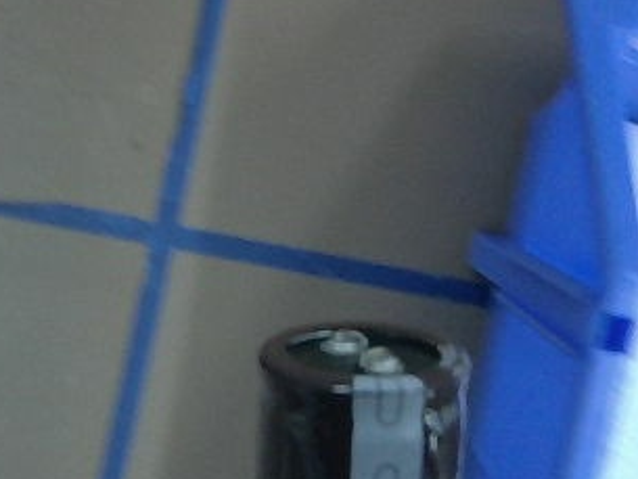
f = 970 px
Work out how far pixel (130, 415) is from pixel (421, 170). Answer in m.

~0.154 m

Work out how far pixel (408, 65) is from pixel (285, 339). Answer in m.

~0.247 m

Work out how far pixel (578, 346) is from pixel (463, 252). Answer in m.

~0.123 m

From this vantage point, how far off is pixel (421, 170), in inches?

~15.3 in

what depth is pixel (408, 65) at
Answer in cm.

~38.1 cm

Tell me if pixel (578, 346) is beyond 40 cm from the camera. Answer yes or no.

no

